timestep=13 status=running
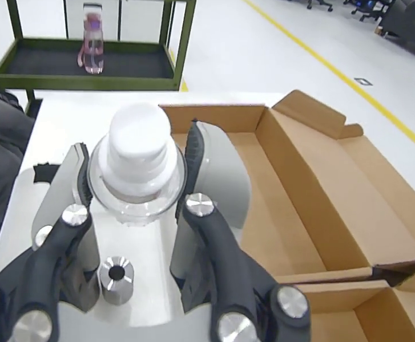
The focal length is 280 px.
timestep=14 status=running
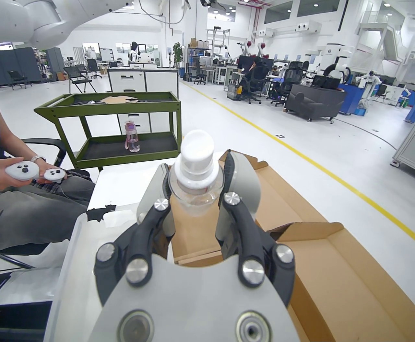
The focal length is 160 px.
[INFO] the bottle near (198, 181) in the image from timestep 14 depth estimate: 0.1 m.
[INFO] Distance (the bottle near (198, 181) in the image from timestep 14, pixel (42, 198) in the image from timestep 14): 0.7 m.
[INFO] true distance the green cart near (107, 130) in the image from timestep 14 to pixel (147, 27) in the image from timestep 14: 5.7 m.
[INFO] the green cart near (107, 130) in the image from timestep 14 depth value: 2.4 m.
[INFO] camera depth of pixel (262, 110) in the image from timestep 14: 3.6 m.
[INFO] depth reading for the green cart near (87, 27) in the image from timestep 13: 0.9 m.
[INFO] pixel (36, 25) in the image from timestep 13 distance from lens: 2.0 m.
